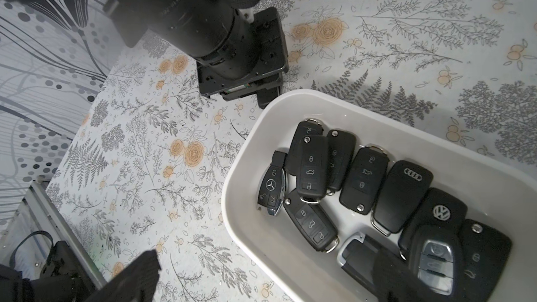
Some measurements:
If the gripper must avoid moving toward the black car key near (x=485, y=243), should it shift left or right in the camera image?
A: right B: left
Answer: B
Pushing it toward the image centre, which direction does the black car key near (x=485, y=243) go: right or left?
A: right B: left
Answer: B
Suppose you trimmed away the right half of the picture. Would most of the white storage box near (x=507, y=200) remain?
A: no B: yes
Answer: A
